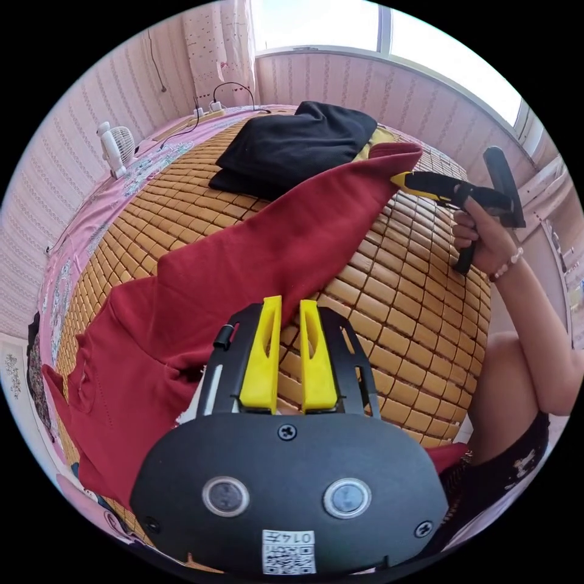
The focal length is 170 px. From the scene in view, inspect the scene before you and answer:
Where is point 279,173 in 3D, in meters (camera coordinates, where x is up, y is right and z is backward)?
(0.186, -0.023, -0.217)

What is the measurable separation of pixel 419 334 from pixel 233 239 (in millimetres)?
269

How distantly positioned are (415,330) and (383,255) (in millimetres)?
111

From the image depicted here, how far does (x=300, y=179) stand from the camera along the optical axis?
21.0 centimetres

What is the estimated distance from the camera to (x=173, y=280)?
0.18 m

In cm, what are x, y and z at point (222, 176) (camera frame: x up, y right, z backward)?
(23.6, -14.2, -26.8)

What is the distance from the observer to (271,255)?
0.20 metres

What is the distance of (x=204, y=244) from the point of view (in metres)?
0.20

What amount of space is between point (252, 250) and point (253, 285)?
0.05 metres

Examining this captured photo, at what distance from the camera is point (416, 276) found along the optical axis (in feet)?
0.68

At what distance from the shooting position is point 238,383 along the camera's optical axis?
65 millimetres

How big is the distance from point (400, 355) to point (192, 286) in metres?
0.26

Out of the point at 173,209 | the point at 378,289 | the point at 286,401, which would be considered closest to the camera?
the point at 286,401

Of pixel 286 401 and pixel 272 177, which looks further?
pixel 272 177

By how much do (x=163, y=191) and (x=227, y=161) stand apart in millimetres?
208

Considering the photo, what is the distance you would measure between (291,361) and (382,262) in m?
0.17

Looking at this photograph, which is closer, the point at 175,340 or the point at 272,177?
the point at 175,340

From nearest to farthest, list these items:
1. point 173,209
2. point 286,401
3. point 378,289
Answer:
point 286,401 → point 378,289 → point 173,209

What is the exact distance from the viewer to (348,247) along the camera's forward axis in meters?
0.20

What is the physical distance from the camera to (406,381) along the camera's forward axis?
164 millimetres

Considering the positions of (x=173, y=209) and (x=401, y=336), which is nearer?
(x=401, y=336)

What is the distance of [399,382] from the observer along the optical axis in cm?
16.4

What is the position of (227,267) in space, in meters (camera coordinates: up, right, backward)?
(0.035, -0.082, -0.195)
